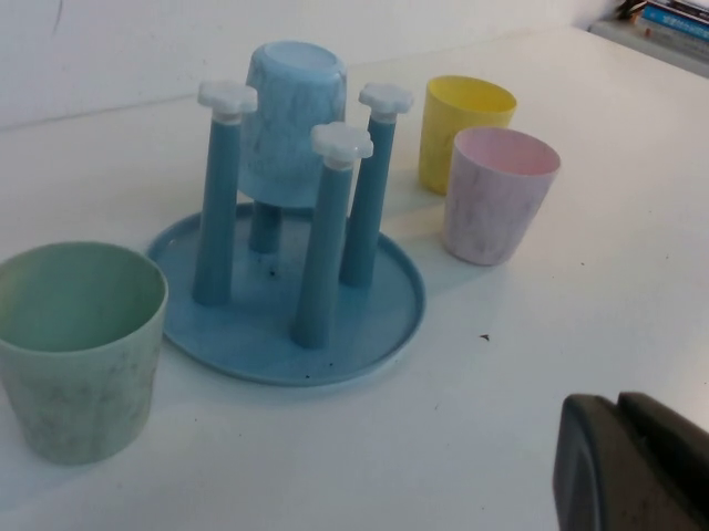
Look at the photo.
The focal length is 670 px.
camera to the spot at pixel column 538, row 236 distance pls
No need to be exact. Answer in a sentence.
The spot at pixel column 538, row 236 sits 57 centimeters from the camera.
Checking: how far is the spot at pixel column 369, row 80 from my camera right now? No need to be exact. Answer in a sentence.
Relative to the camera, the spot at pixel column 369, row 80 sits at a depth of 81 centimeters.
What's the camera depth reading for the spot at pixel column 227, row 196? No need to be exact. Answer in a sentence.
Looking through the camera, the spot at pixel column 227, row 196 is about 40 centimeters away.
